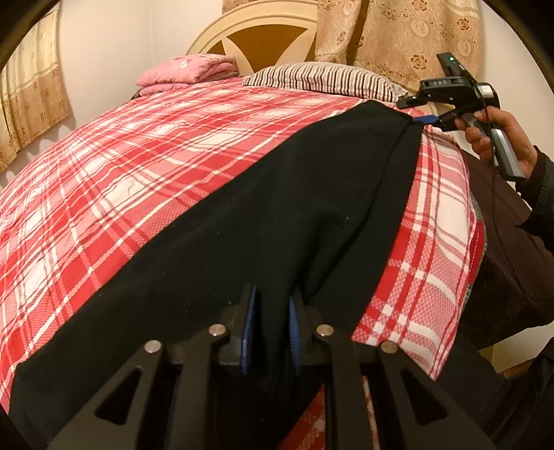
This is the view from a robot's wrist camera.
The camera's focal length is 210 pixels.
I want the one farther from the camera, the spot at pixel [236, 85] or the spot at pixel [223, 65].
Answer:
The spot at pixel [223, 65]
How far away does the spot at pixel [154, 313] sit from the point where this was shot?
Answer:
10.6 centimetres
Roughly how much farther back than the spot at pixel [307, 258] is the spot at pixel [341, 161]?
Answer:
6.5 centimetres
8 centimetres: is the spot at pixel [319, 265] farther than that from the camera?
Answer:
Yep
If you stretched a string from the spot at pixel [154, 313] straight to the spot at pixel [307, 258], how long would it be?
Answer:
10.0 centimetres
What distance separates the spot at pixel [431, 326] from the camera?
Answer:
10.8 centimetres
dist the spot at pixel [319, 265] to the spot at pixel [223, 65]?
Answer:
131.3 centimetres
